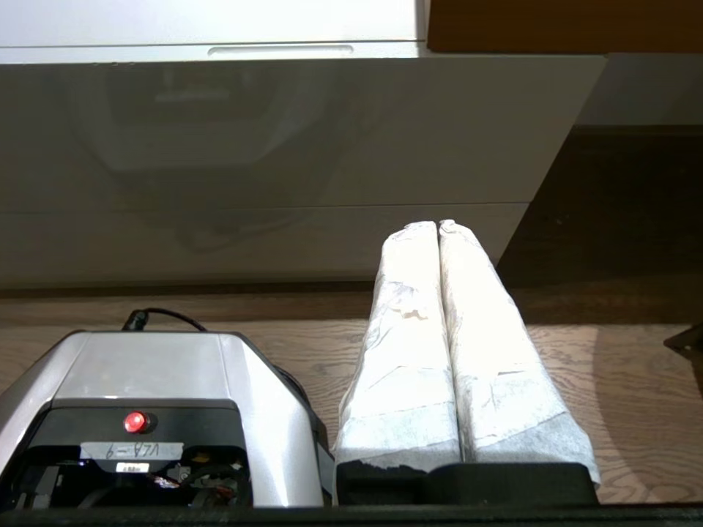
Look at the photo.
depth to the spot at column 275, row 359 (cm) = 90.6
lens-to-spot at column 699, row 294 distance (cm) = 86.8
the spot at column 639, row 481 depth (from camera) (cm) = 76.3
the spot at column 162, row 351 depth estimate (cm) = 66.5
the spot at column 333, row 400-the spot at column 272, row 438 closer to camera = spot at column 272, row 438
